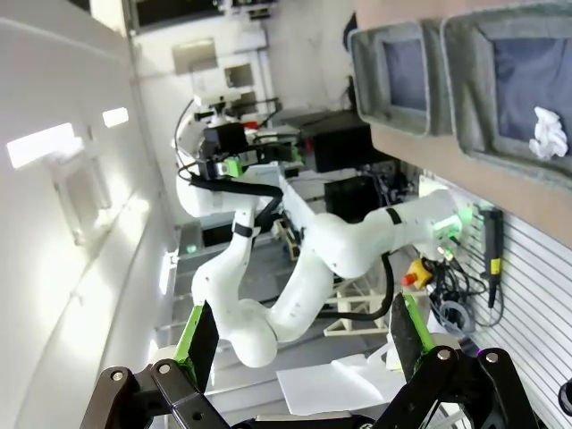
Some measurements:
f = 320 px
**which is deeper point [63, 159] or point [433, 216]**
point [63, 159]

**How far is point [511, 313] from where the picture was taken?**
25.4 inches

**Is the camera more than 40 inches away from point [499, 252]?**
no

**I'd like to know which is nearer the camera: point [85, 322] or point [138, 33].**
point [85, 322]

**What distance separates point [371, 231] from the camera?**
30.5 inches

